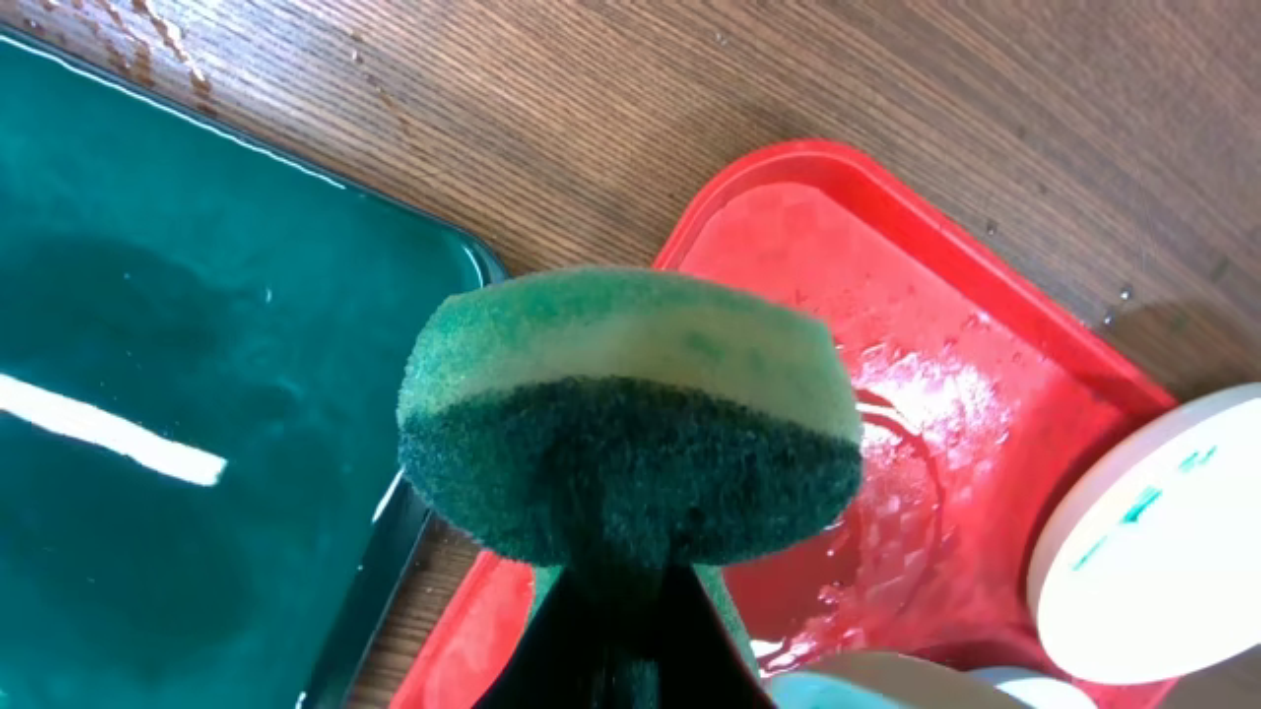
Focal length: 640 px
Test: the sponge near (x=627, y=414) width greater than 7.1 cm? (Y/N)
N
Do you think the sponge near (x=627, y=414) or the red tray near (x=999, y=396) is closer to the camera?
sponge
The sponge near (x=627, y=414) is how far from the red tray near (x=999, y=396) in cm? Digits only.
26.2
